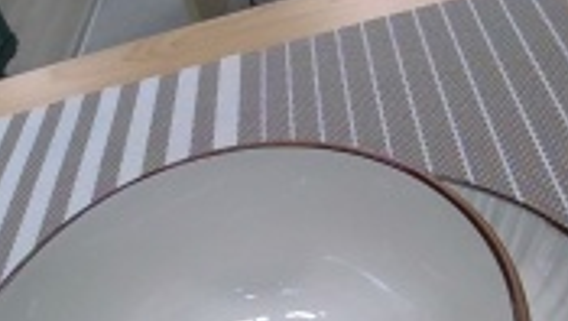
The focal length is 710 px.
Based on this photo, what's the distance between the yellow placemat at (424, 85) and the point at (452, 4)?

I'd need a view that shows the yellow placemat, and this one doesn't.

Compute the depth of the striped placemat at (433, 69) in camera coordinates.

321 mm

